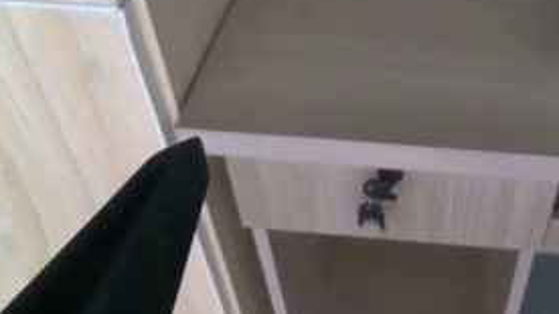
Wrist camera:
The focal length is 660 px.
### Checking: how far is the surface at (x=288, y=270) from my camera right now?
0.781 metres

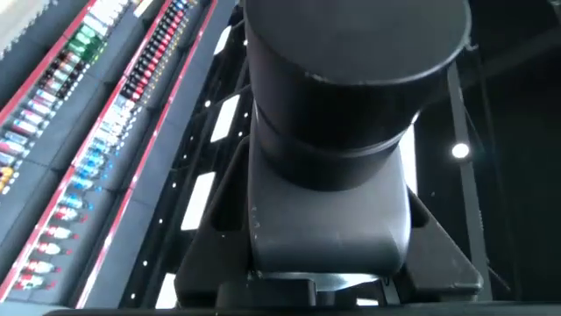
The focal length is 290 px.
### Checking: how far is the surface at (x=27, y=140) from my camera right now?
2.118 metres

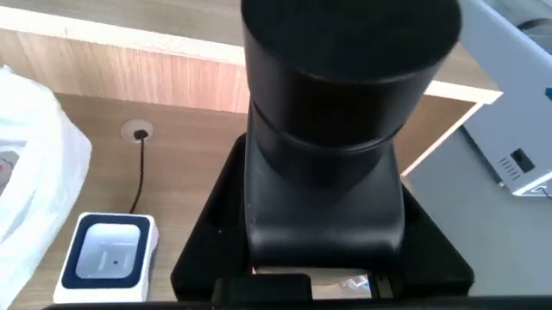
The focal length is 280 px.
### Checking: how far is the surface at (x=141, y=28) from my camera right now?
0.328 metres

